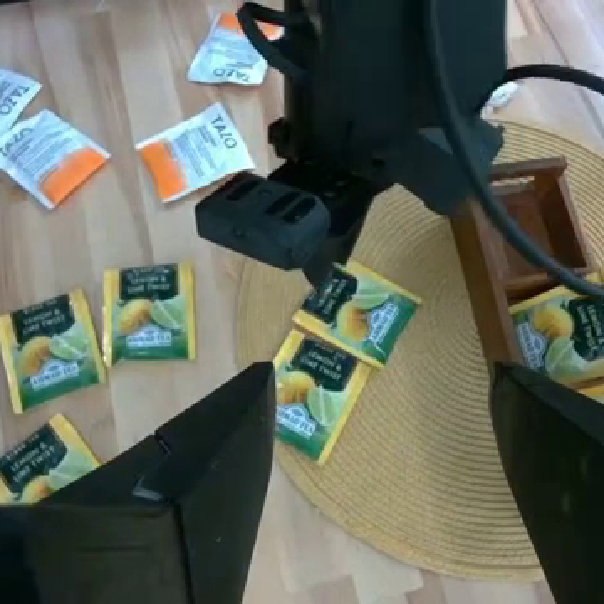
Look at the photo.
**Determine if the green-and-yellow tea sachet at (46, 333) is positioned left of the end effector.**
Yep.

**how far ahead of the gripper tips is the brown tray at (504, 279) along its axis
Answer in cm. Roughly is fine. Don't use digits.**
Twenty-eight centimetres.

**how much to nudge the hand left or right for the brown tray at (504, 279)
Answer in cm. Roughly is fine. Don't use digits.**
Right: eleven centimetres.

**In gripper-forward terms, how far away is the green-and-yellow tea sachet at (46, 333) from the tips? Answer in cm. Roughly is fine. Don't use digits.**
Twenty-six centimetres.

